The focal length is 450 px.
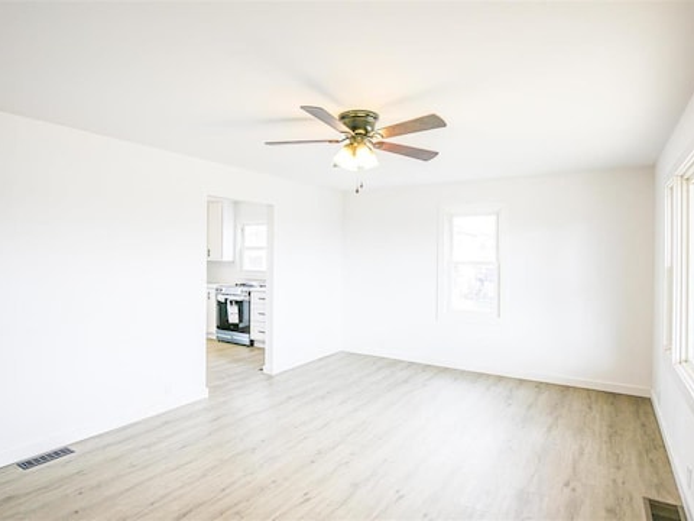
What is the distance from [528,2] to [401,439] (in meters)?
3.08

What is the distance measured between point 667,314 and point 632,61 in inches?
93.0

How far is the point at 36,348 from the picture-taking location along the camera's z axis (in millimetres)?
3095

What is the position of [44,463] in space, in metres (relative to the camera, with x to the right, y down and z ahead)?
(-2.10, 1.41, 2.96)

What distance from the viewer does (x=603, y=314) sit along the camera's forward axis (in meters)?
5.09

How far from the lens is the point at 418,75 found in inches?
93.8

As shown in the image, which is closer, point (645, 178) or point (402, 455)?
point (402, 455)

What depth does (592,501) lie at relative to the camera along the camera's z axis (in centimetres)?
281

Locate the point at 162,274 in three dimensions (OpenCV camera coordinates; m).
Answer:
(-1.72, 0.13, 4.04)

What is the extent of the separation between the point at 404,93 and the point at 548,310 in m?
3.72

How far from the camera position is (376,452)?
3386mm

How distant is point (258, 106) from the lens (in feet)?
9.22

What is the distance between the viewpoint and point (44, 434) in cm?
314

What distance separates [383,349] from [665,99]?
176 inches

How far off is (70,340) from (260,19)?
2832 millimetres

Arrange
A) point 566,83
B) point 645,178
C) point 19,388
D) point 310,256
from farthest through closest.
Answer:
1. point 310,256
2. point 645,178
3. point 19,388
4. point 566,83

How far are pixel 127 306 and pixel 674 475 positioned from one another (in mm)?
4219

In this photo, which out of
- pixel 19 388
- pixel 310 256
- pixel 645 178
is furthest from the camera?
pixel 310 256

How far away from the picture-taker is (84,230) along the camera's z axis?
3398 millimetres

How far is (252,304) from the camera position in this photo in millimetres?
7017

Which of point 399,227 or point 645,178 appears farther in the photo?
point 399,227

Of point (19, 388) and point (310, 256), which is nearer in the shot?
point (19, 388)

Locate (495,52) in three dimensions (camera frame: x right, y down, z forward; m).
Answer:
(0.68, -0.97, 2.14)
